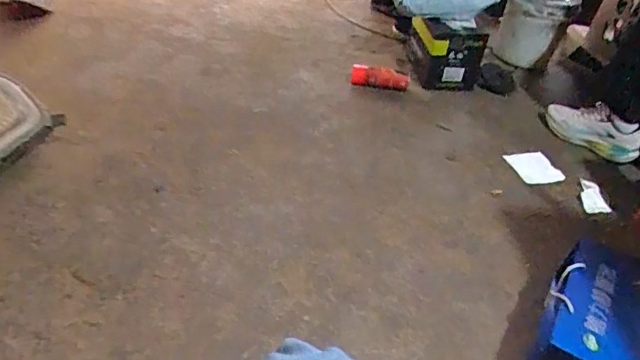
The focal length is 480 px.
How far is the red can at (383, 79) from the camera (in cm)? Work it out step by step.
Edge pixels: (350, 73), (409, 81)
True size ≈ 20.5 cm
Apparent size = √((409 - 350)² + (81 - 73)²) = 60 px
Distance = focal length × true size / apparent size = 480 × 20.5 / 60 = 164.0 cm
